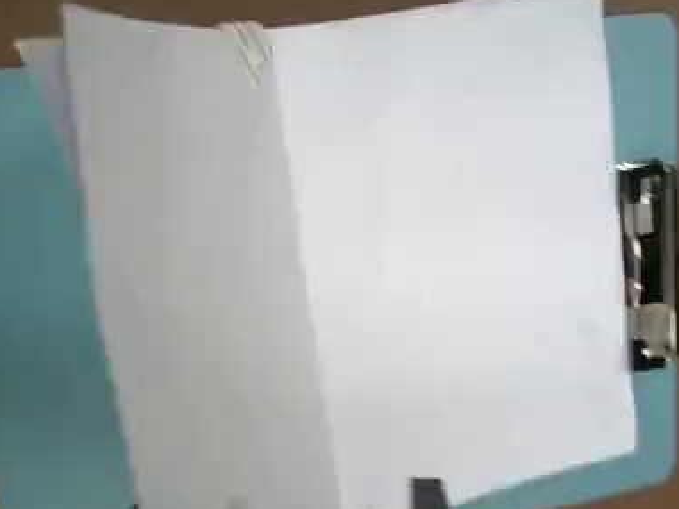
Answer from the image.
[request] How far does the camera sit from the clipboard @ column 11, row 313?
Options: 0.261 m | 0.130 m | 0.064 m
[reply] 0.261 m
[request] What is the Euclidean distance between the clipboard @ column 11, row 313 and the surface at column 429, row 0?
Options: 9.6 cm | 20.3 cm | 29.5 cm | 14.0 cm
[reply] 20.3 cm
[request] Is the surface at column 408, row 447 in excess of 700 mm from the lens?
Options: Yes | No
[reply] No
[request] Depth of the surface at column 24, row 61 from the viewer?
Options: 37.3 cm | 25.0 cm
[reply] 25.0 cm
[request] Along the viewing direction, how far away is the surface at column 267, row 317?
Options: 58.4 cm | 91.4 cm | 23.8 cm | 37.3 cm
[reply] 23.8 cm
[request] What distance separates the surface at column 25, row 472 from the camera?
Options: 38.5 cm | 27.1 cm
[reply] 27.1 cm
